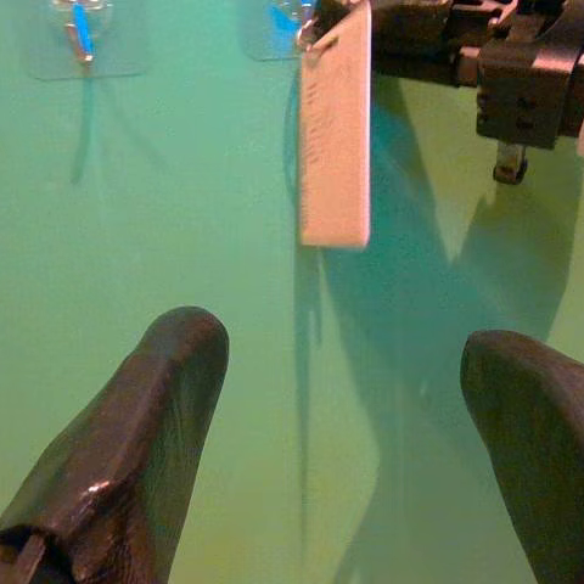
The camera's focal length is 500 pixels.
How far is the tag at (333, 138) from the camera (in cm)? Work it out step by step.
Actual size ≈ 7.7 cm
Edge pixels: (333, 246), (335, 27)
Size in the image = √((335 - 333)² + (246 - 27)²) = 219 px
Distance = focal length × actual size / size in the image = 500 × 7.7 / 219 = 17.6 cm
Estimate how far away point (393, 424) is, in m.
0.24
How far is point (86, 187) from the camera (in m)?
0.22
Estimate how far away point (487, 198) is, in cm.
22.1
